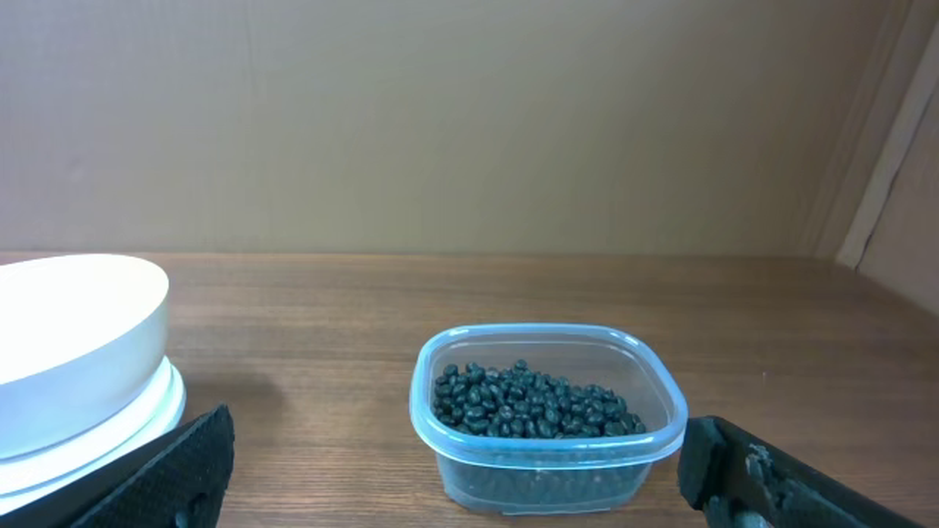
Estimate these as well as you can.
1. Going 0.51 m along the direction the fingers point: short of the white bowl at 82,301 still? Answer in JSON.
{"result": false}
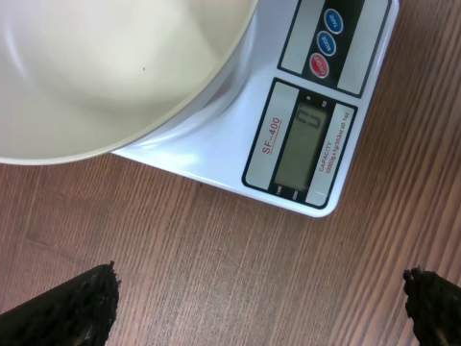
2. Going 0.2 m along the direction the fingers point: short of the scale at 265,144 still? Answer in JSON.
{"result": false}
